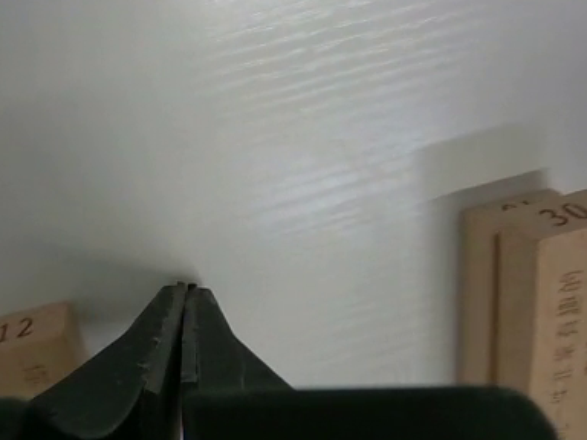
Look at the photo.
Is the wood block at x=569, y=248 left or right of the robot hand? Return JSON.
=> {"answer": "right"}
